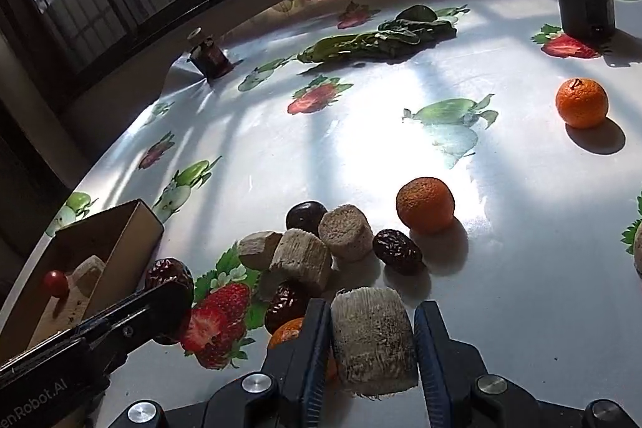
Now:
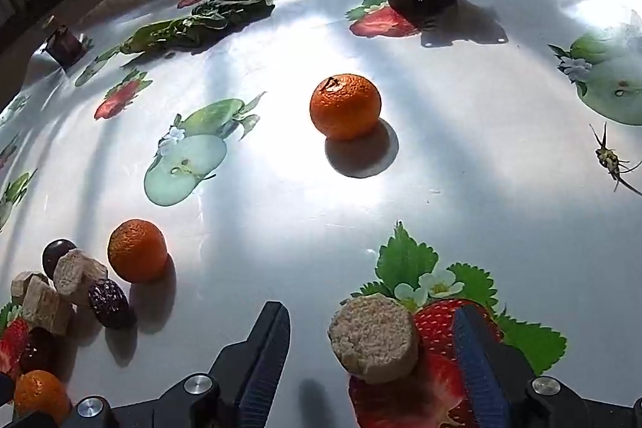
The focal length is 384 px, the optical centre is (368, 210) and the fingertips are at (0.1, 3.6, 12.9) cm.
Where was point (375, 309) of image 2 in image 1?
out of view
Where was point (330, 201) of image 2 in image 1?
[588, 170]
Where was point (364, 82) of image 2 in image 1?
[598, 85]
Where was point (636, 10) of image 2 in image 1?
out of view
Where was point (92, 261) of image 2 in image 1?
[365, 217]
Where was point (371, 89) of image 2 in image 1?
[603, 91]
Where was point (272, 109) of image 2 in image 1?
[505, 107]
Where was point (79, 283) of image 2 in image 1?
[357, 234]
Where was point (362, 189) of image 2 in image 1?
[609, 162]
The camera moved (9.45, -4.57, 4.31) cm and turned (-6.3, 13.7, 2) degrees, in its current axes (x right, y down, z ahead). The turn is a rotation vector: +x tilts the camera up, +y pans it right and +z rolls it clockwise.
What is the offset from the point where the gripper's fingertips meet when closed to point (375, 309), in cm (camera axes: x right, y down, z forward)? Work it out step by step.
In image 1: out of view, so can't triangulate
Depth: about 12.0 cm
Right of the camera = (x - centre x) * depth / focal length = (375 - 368) * 12.0 / 384 = 0.2 cm
Down from the camera = (y - centre y) * depth / focal length = (309 - 210) * 12.0 / 384 = 3.1 cm
From the fingertips = (right, down, depth) - fingertips = (0.2, 3.1, 12.0) - (0.1, 3.6, 12.9) = (0.1, -0.5, -0.9) cm
If I closed now, would that point be between the fingertips? yes
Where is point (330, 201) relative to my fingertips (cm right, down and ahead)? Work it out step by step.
In image 1: (588, 170)
Lens distortion: too large to triangulate
Depth: about 17.3 cm
Right of the camera = (x - centre x) * depth / focal length = (330 - 368) * 17.3 / 384 = -1.7 cm
Down from the camera = (y - centre y) * depth / focal length = (201 - 210) * 17.3 / 384 = -0.4 cm
From the fingertips = (right, down, depth) - fingertips = (-1.7, -0.4, 17.3) - (0.1, 3.6, 12.9) = (-1.8, -4.0, 4.4) cm
If I closed now, would that point be between the fingertips? no
